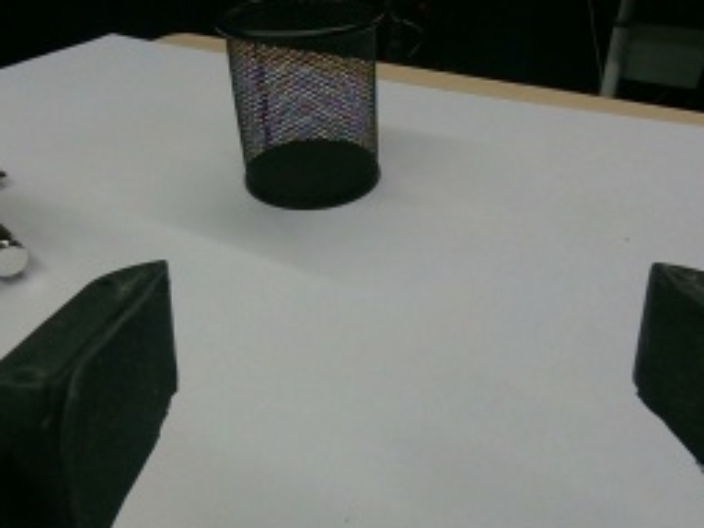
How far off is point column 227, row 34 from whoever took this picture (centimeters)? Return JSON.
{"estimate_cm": 29.5}

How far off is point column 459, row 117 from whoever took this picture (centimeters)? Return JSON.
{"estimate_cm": 43.8}

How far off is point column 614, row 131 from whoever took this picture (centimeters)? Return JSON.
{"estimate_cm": 41.1}

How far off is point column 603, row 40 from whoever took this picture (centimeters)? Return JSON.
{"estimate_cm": 173.9}

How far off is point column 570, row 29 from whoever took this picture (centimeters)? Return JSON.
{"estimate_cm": 179.9}

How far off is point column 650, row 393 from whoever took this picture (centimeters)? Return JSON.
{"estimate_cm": 9.3}

